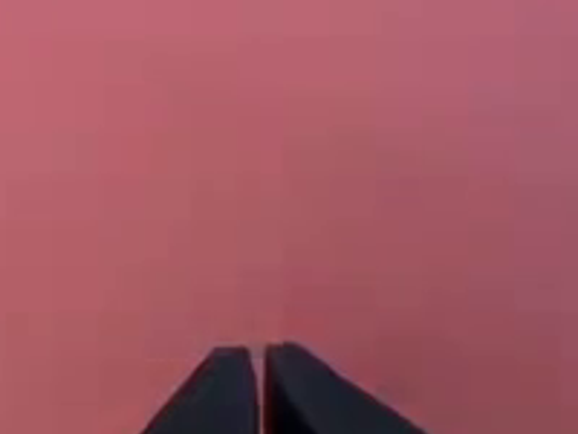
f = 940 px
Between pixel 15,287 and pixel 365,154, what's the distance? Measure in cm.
4.5 cm
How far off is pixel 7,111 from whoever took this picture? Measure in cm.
11.3 cm
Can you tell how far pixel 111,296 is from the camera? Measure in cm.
11.1 cm
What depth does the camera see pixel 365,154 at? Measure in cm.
11.3 cm
